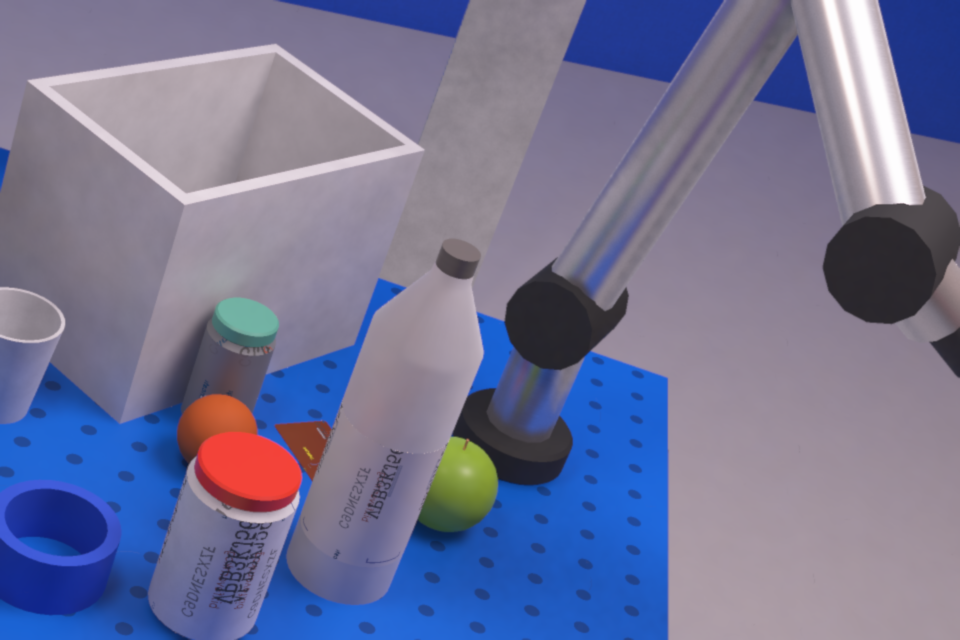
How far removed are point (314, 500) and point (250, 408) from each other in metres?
0.170

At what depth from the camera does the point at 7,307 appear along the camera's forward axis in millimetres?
1550

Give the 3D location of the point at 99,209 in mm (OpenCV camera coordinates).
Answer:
(-313, -91, 1553)

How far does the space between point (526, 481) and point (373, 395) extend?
34.2 centimetres

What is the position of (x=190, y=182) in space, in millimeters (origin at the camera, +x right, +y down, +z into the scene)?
(-276, -131, 1803)

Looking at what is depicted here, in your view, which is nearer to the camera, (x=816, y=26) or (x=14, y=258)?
(x=816, y=26)

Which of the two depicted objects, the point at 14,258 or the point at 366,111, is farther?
the point at 366,111

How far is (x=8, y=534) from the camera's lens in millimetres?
1361

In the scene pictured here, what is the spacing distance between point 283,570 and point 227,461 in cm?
17.9

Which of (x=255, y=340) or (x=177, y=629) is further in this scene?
(x=255, y=340)

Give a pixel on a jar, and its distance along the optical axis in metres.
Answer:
(225, 537), 1.349 metres

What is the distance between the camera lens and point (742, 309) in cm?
366.2

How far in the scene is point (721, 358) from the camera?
136.42 inches

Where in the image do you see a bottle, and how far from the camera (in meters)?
(390, 433), 1.414 meters

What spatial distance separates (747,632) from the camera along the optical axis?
2781 mm

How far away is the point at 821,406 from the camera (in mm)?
3440

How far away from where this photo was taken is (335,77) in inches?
154.62

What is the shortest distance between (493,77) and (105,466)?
155.6 cm

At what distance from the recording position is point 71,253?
1.587 metres
